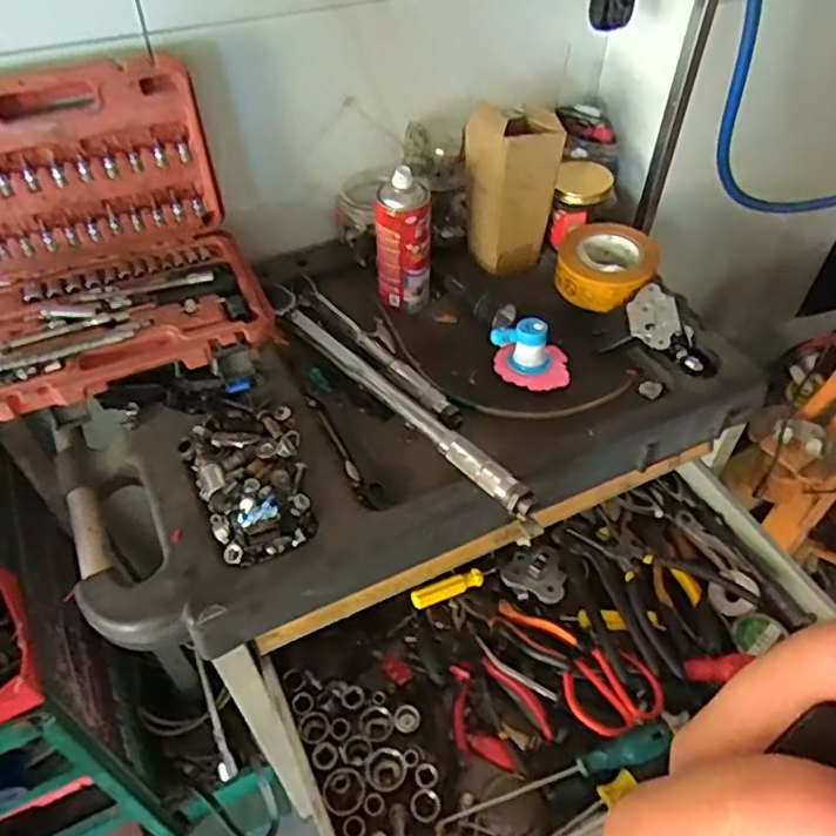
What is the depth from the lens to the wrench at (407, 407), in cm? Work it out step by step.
Edges: (292, 311), (530, 509)
Real size across the view ≈ 32.9 cm
Size in pixels = √((530 − 292)² + (509 − 311)²) = 310 px
Focal length ≈ 700 px
Distance from the camera = focal length × real size / size in pixels = 700 × 32.9 / 310 = 74.3 cm
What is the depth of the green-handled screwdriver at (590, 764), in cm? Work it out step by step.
Edges: (437, 826), (671, 733)
Real size across the view ≈ 24.2 cm
Size in pixels = √((671 − 437)² + (826 − 733)²) = 252 px
Distance from the camera = focal length × real size / size in pixels = 700 × 24.2 / 252 = 67.2 cm
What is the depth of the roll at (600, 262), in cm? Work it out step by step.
Edges: (555, 265), (659, 264)
Real size across the view ≈ 12.9 cm
Size in pixels = √((659 − 555)² + (265 − 264)²) = 104 px
Distance from the camera = focal length × real size / size in pixels = 700 × 12.9 / 104 = 86.8 cm
